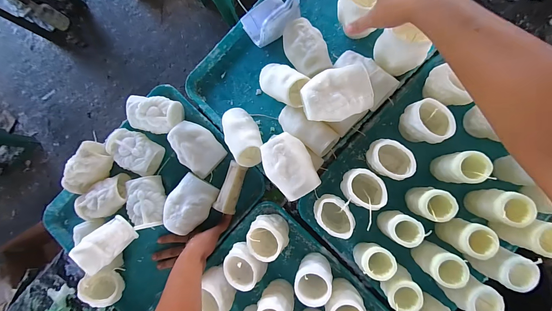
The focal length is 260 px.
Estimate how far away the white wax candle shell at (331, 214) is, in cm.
48.7
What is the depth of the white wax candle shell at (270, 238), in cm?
49.7
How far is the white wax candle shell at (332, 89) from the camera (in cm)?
44.0
